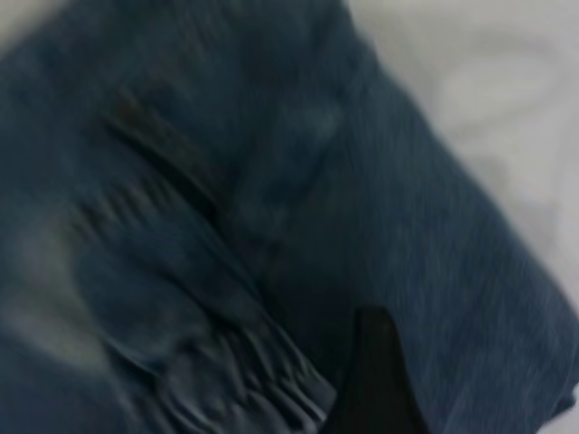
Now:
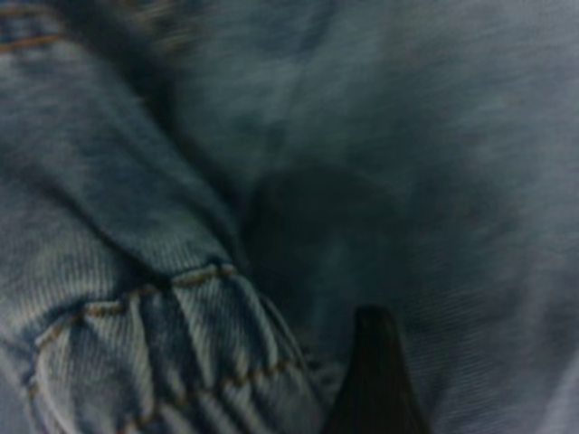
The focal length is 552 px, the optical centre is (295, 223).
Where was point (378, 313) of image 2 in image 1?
on the gripper
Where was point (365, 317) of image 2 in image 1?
on the gripper
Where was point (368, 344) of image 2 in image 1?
on the gripper
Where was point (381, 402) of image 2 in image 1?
on the gripper
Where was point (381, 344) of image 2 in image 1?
on the gripper
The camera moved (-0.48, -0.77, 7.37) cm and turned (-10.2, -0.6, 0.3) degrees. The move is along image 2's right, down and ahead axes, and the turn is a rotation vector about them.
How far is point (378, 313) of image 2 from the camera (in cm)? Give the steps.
In image 1: it moves with the camera, so can't triangulate
Estimated depth: about 12.0 cm
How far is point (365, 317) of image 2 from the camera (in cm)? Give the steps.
In image 1: it moves with the camera, so can't triangulate
Estimated depth: about 11.7 cm
